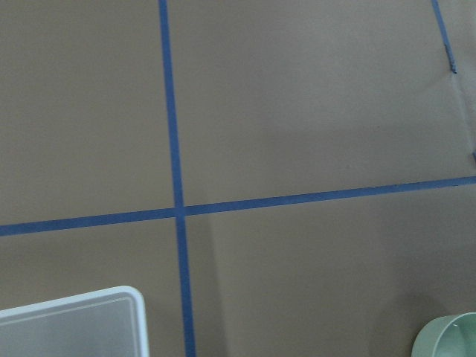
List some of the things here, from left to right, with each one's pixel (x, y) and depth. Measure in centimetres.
1. white plastic tray: [111, 322], 32.4 cm
2. light green cup: [455, 335], 39.6 cm

